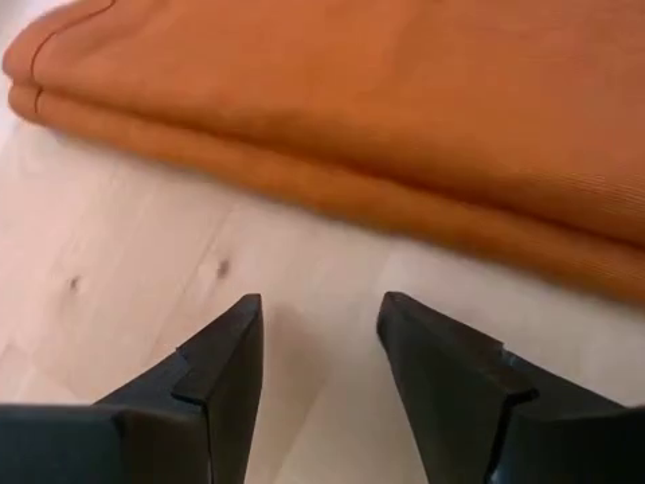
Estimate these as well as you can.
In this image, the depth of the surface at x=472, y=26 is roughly 11.8 cm.
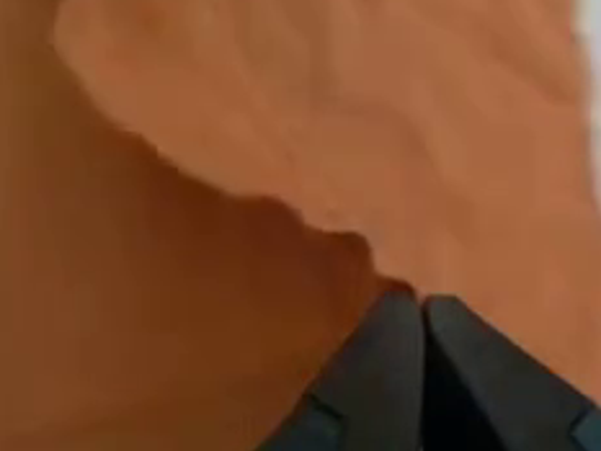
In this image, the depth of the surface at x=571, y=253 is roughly 33.5 cm.
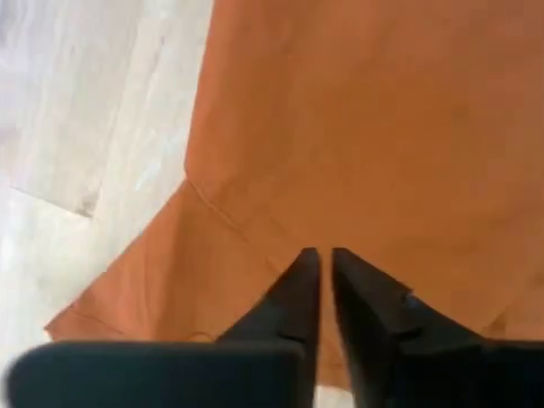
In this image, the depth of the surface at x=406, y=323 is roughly 6.2 cm.
